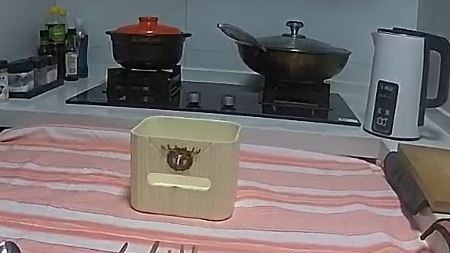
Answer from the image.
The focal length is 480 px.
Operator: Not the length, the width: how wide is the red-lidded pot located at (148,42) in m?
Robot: 0.20
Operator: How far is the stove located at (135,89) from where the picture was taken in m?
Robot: 1.34
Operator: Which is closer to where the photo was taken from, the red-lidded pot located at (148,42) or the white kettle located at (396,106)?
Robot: white kettle
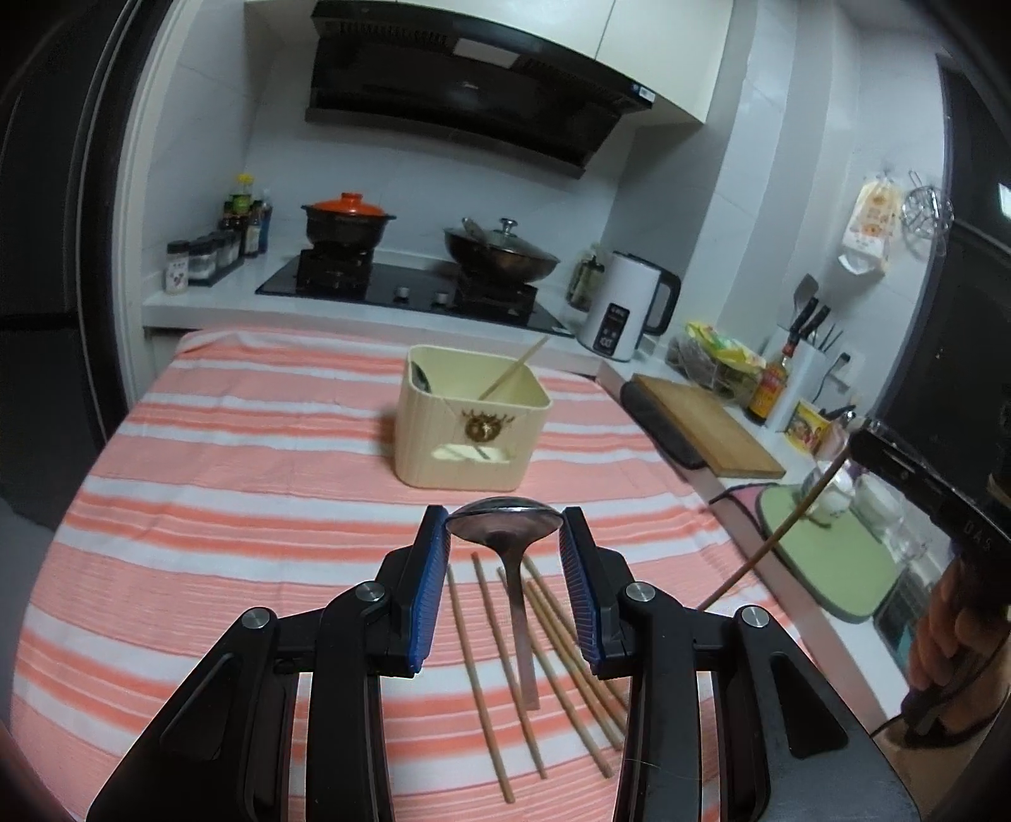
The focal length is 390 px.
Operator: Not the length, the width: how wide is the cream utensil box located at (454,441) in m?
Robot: 0.16
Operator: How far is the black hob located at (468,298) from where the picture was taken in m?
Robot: 0.97
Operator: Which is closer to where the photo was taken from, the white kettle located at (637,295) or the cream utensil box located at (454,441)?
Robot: cream utensil box
